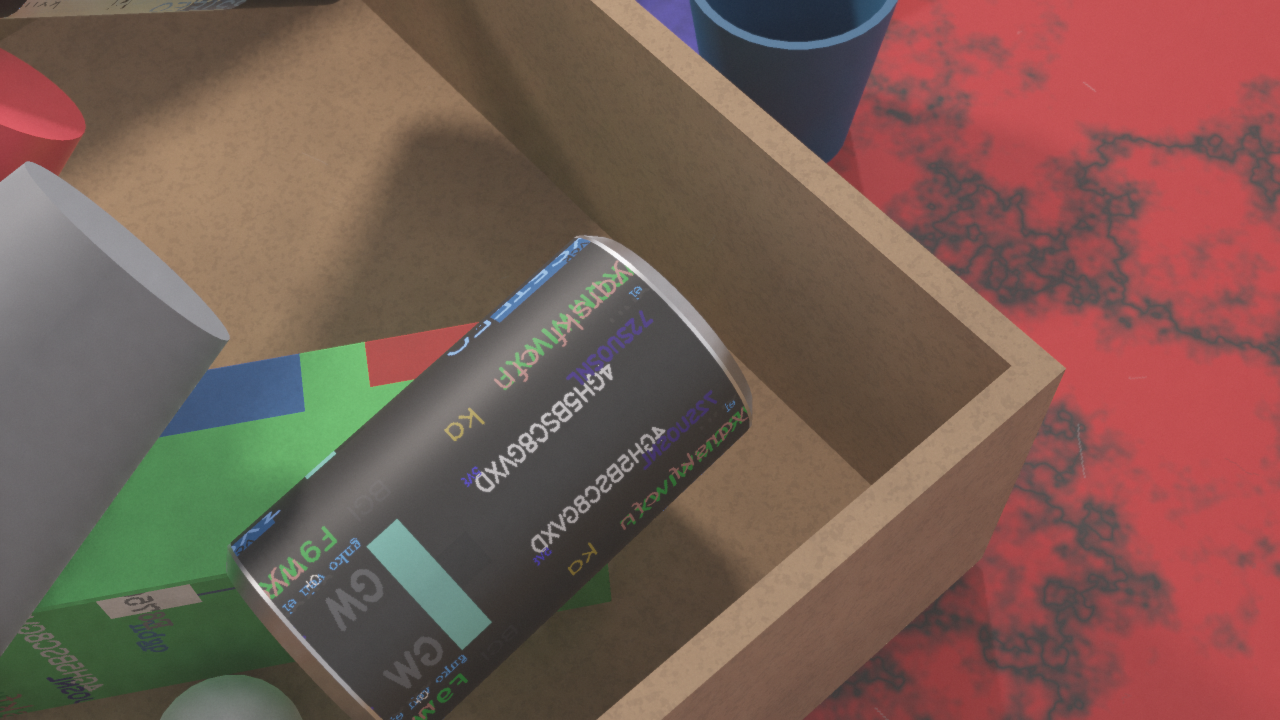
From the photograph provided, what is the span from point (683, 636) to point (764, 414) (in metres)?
0.08

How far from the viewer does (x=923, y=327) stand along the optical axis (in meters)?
0.40

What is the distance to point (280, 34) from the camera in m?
0.59

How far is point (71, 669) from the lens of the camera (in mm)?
440

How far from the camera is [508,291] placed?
53.2 cm

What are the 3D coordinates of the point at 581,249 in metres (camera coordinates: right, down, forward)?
(-0.014, -0.027, 0.380)

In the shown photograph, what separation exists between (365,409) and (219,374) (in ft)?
0.14

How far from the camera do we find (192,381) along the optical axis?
1.205ft

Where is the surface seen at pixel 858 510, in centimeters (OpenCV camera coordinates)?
(5.1, 3.5, 36.2)

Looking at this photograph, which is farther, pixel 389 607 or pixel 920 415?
pixel 920 415

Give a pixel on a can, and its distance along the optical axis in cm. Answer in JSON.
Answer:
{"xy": [493, 485], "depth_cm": 35.4}

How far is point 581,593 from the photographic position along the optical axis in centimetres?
46.5

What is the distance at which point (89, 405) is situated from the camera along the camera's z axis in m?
0.34

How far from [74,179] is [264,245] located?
0.08m

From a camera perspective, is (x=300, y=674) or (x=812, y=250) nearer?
(x=812, y=250)

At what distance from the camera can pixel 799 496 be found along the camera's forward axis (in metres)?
0.49

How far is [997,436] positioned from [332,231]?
0.27 m

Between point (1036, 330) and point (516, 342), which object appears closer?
point (516, 342)
